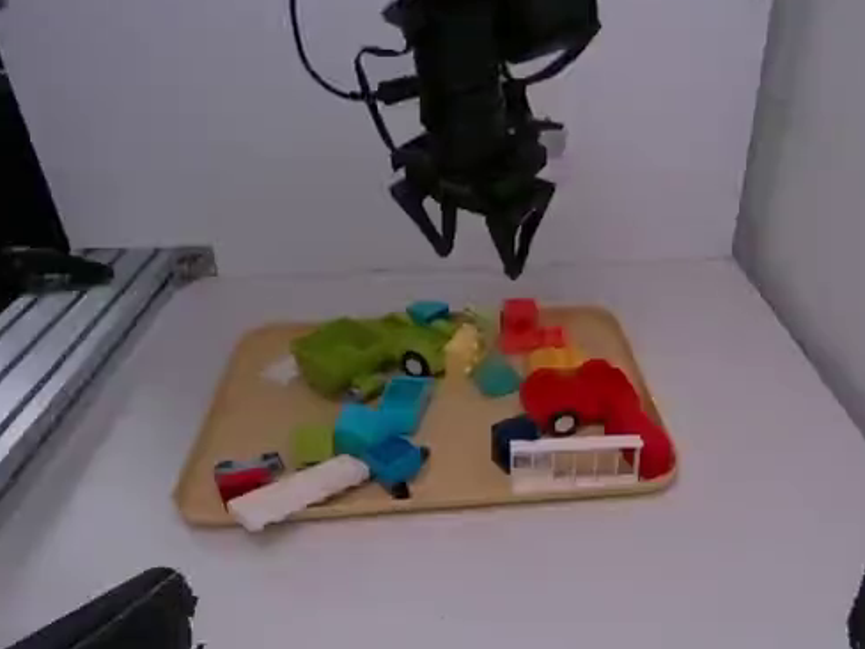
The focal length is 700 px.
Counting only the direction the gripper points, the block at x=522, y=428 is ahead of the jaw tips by 0.38 meters.
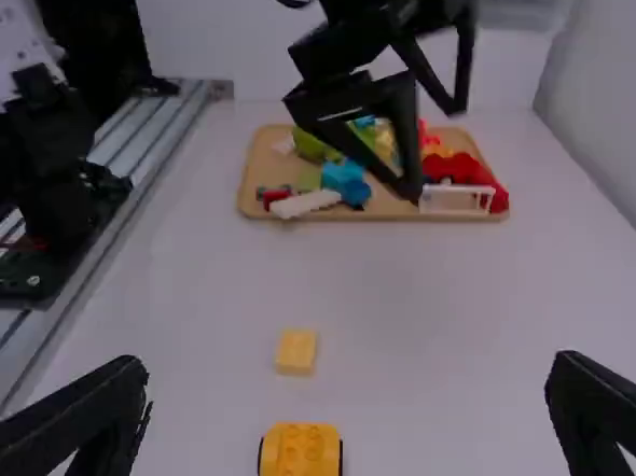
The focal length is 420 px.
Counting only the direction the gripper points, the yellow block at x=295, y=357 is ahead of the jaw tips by 0.22 meters.
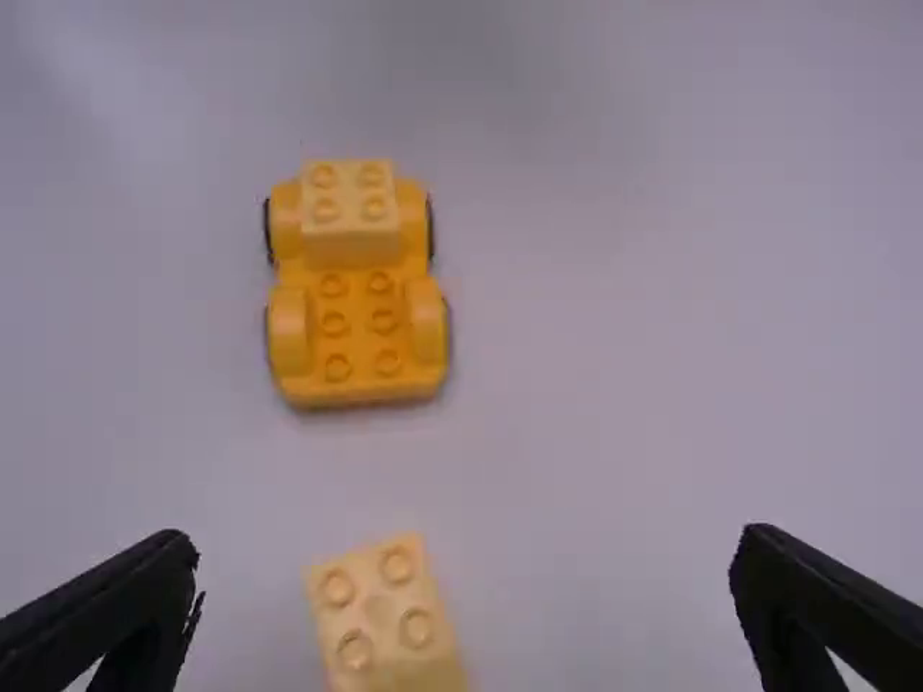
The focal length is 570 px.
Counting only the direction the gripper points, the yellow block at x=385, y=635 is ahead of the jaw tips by 0.03 meters.
